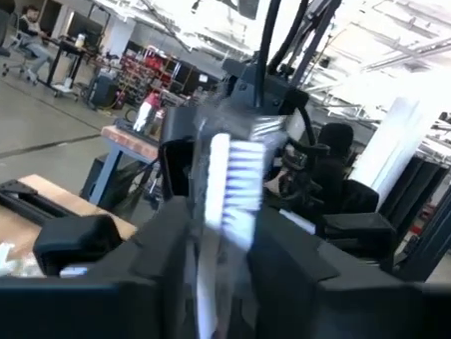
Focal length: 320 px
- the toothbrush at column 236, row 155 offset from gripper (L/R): right 5 millimetres
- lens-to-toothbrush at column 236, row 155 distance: 91 millimetres
